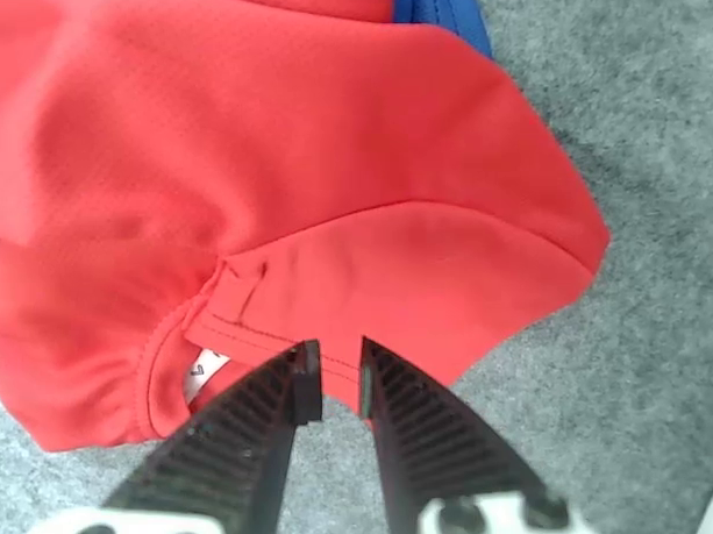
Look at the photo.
How much more depth does the red shirt seen at column 271, row 159 have than the spot at column 465, row 485? (Unit: centimetres) Number only.
3.5
The blue shirt seen at column 440, row 8 vs the spot at column 685, row 214: is the first one farther from the camera?
nope
What's the camera's distance to the spot at column 236, row 451? (Unit: centimetres) Number only.
9.0
How far does the camera sit from the spot at column 585, row 97? (Unit: centimetres) Number only.
17.9
